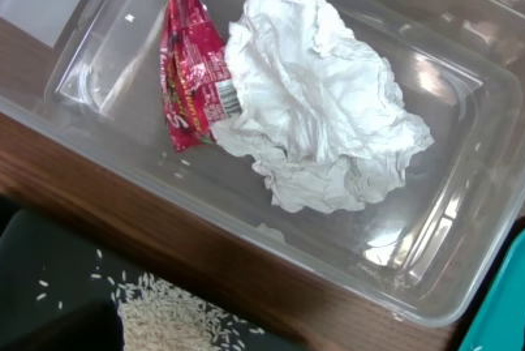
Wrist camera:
If the arm was aimed at the red wrapper but stopped at the white tissue, on which side of its target did it miss, right or left?

Right

To push the white tissue away from the red wrapper, which side of the white tissue does my hand go on, left or right, from the camera's view?

Left

